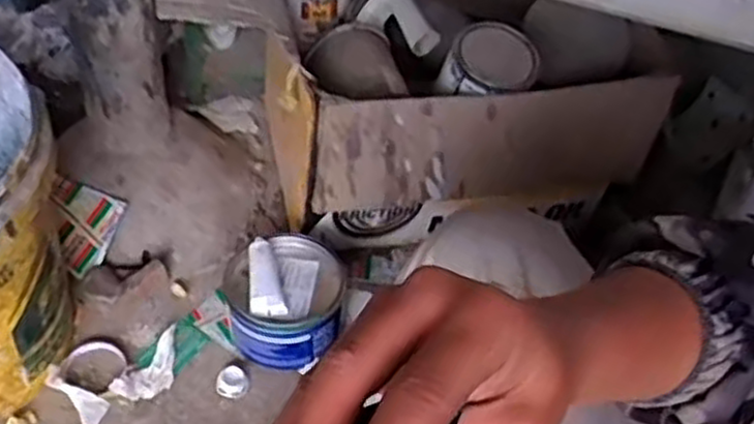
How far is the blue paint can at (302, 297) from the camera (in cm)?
99.7
